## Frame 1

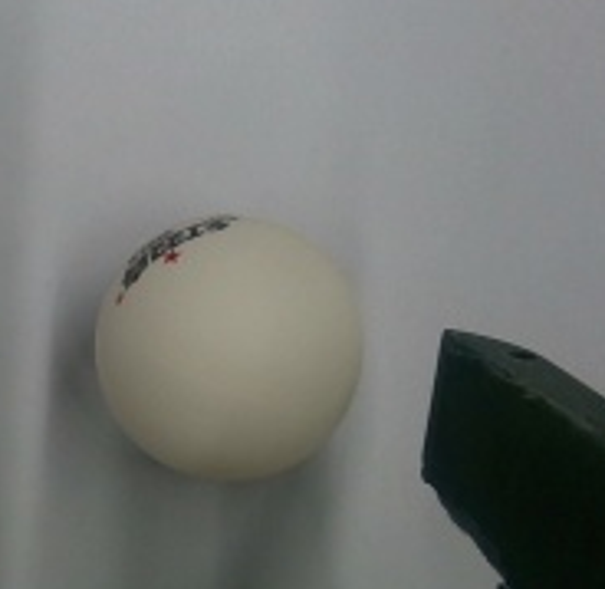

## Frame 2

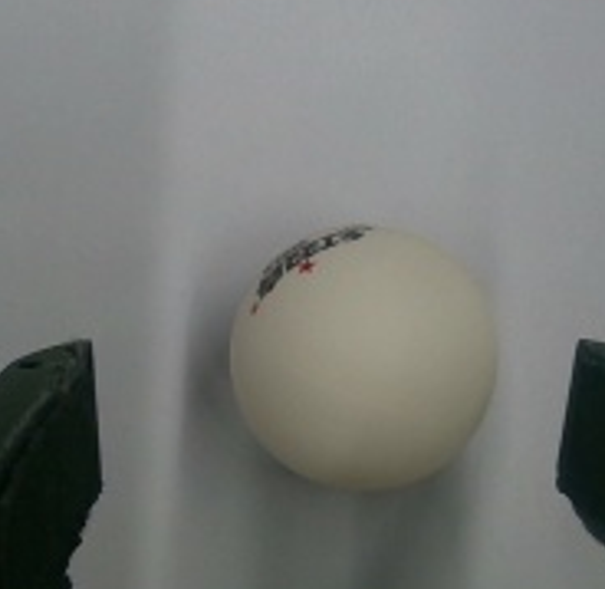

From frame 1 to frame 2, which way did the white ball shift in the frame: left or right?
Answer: Right
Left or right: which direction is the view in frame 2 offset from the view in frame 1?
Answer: Left
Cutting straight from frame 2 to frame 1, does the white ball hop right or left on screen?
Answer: Left
